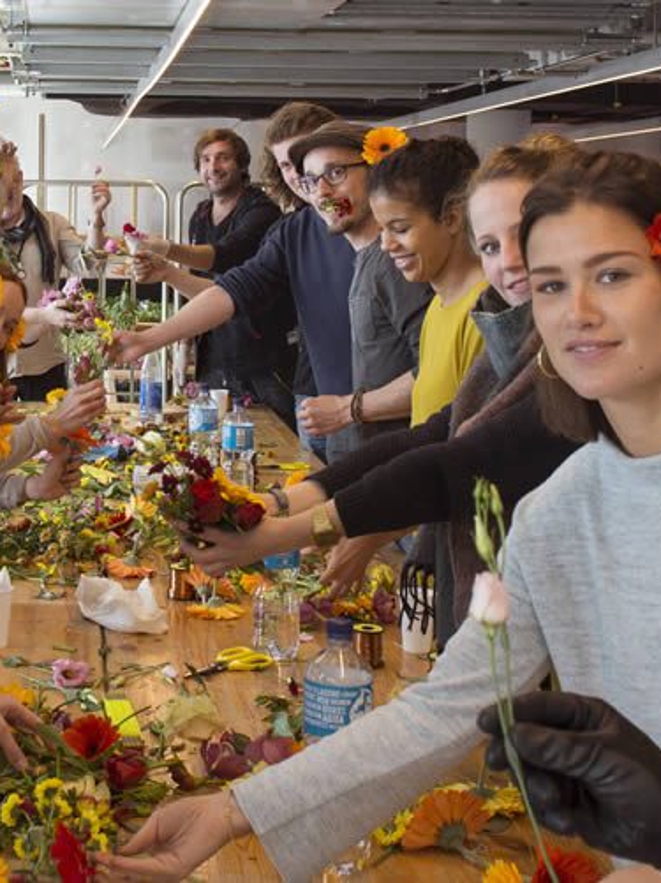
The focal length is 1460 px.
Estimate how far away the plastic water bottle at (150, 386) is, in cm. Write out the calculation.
Opposite edges: (151, 353), (151, 421)
True size across the line of sight ≈ 31.6 cm
Apparent size = 421 - 353 = 68 px
Depth = focal length · true size / apparent size = 1460 · 31.6 / 68 = 678.5 cm
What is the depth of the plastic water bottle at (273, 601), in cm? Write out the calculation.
Opposite edges: (277, 554), (277, 663)
True size across the line of sight ≈ 20.1 cm
Apparent size = 663 - 554 = 109 px
Depth = focal length · true size / apparent size = 1460 · 20.1 / 109 = 269.2 cm
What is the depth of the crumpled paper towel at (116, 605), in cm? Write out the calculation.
Opposite edges: (76, 605), (164, 611)
True size across the line of sight ≈ 17.2 cm
Apparent size = √((164 - 76)² + (611 - 605)²) = 88 px
Depth = focal length · true size / apparent size = 1460 · 17.2 / 88 = 285.4 cm
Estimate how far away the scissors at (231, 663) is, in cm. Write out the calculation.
Opposite edges: (189, 668), (272, 659)
True size across the line of sight ≈ 14.5 cm
Apparent size = √((272 - 189)² + (668 - 659)²) = 83 px
Depth = focal length · true size / apparent size = 1460 · 14.5 / 83 = 255.1 cm
